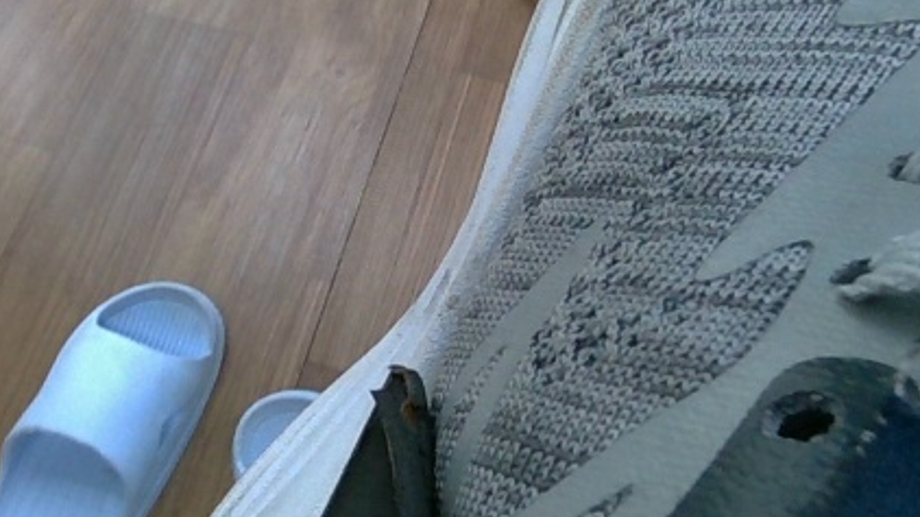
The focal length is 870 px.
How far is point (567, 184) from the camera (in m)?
0.101
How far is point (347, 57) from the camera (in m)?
0.672
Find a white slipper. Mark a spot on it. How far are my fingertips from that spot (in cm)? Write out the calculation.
Where the fingertips would meet: at (428, 390), depth ≈ 10.2 cm
White slipper: at (88, 459), depth ≈ 52.9 cm
Ahead = object depth − fingertip depth = 52.9 − 10.2 = 42.7 cm
Right of the fingertips ≈ -17.0 cm
Down from the fingertips ≈ 13.2 cm
Total distance = √(ahead² + right² + down²) = √(42.7² + (-17.0)² + 13.2²) = 47.8 cm
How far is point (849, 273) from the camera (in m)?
0.071
